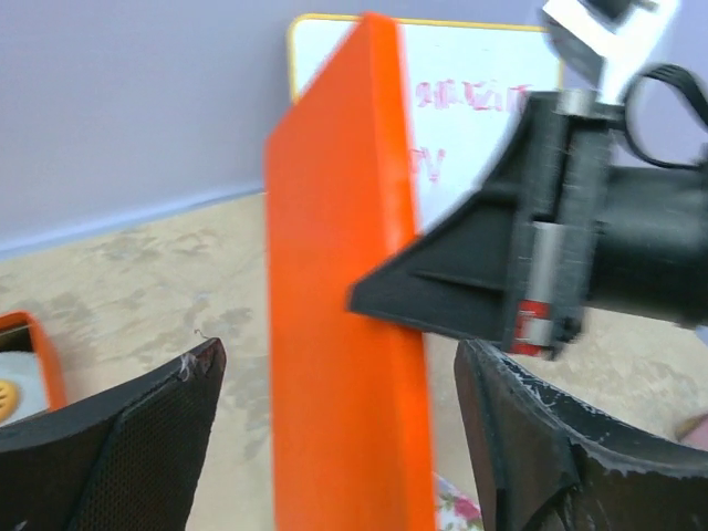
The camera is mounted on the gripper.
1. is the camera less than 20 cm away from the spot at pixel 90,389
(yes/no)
no
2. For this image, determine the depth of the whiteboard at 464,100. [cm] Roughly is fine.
58 cm
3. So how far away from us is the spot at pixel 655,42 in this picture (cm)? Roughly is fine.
19 cm
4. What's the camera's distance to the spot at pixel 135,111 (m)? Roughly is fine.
0.53 m
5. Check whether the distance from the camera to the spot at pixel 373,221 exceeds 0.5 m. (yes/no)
no
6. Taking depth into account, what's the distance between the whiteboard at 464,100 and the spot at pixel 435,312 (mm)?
450 mm
